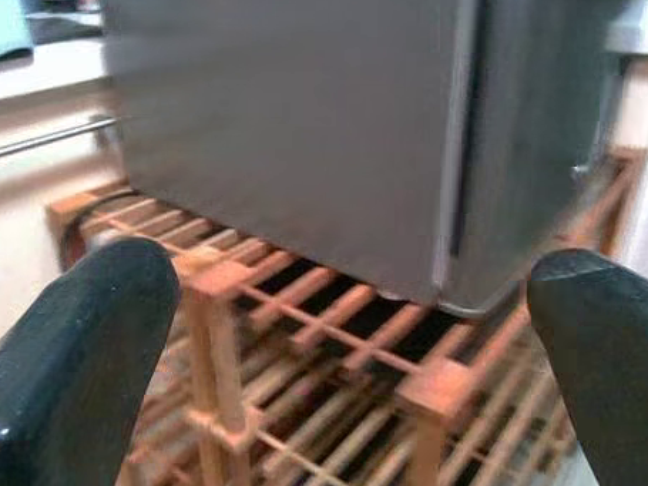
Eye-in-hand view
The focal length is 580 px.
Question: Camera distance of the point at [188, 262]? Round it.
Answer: 0.51 m

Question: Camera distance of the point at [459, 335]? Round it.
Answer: 0.43 m

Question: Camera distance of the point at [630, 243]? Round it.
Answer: 0.83 m

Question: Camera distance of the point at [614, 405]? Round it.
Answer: 0.08 m

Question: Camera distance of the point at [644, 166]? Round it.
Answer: 0.76 m

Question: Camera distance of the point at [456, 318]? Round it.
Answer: 0.43 m

